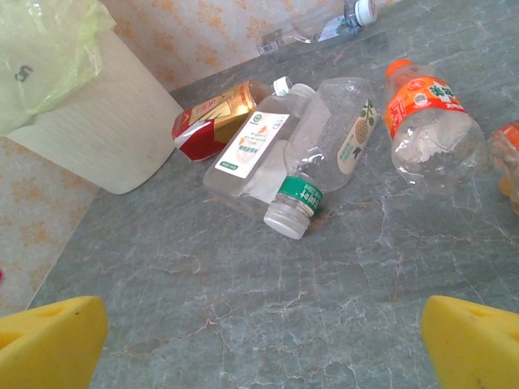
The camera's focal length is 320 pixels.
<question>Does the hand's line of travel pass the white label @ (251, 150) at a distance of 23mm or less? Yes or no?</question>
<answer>No.</answer>
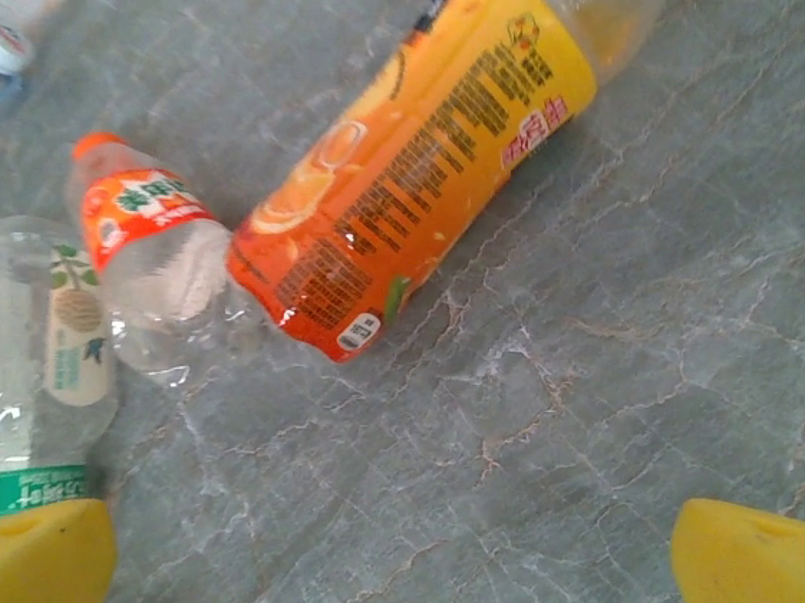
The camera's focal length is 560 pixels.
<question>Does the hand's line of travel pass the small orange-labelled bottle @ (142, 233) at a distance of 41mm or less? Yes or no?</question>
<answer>No.</answer>
